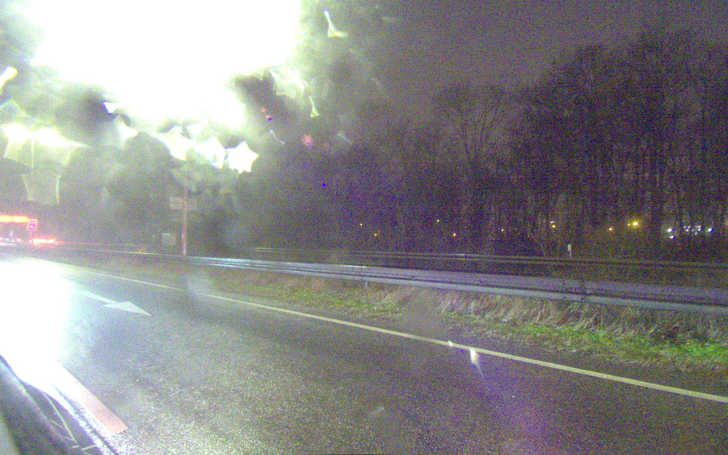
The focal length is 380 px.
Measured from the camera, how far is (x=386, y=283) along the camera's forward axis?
290 inches

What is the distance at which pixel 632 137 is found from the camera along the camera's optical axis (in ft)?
79.2

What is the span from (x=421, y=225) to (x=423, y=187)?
2.72m

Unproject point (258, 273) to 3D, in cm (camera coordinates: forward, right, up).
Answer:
(1097, -290, -134)

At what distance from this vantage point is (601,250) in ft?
54.9

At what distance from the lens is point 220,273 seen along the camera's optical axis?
1172cm

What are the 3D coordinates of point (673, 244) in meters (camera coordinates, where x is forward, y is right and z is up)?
(21.52, 17.91, -1.00)

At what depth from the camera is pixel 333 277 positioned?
27.5 feet

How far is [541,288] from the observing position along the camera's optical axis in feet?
18.1

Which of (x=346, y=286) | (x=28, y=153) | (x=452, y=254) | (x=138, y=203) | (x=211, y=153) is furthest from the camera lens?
(x=138, y=203)

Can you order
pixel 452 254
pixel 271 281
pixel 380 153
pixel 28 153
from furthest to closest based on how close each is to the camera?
pixel 28 153 > pixel 380 153 > pixel 452 254 > pixel 271 281

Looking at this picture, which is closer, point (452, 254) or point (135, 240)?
point (452, 254)

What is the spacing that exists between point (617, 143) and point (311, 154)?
3212cm

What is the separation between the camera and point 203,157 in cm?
4833

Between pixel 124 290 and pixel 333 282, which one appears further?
pixel 124 290

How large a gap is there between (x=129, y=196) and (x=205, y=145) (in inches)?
926

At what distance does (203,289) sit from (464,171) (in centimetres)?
4247

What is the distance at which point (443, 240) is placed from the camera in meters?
22.2

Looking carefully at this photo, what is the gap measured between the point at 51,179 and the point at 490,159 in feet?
143

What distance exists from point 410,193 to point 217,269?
44.7 ft

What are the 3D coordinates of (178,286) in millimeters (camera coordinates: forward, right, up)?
(10501, -5006, -1637)

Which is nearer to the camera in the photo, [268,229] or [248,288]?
[248,288]

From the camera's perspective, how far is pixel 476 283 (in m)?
6.21
